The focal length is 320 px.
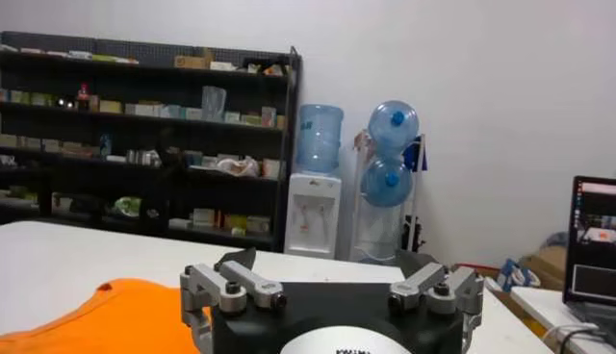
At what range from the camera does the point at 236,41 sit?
216.2 centimetres

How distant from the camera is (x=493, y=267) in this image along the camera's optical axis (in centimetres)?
216.5

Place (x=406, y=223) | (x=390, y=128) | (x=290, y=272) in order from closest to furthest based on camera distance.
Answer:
1. (x=290, y=272)
2. (x=390, y=128)
3. (x=406, y=223)

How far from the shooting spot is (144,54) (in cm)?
220.2

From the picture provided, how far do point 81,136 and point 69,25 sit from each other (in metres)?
0.799

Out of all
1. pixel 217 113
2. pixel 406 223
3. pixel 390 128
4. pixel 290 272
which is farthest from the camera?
pixel 406 223

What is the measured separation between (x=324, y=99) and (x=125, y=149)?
4.774ft

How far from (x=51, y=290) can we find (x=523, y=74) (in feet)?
8.253

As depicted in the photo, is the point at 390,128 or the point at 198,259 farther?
the point at 390,128

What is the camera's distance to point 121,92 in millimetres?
2212

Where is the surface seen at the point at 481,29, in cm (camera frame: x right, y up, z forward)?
(110.5, 96.6, 202.8)

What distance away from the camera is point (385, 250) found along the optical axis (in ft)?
7.135

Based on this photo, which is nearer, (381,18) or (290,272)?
(290,272)

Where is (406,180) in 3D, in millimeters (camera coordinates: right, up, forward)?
(510, -11, 1691)

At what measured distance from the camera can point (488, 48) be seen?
203.7cm

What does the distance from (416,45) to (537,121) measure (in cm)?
94.2

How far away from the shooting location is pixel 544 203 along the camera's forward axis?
2.102 m

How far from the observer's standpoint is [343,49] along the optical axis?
2.110 meters

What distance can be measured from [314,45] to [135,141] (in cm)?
142.3

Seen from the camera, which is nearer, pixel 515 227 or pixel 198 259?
pixel 198 259

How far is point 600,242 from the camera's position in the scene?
0.587 meters

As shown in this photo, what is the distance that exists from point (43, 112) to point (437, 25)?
9.209ft

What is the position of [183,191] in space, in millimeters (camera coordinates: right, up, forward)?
(-887, -94, 2176)
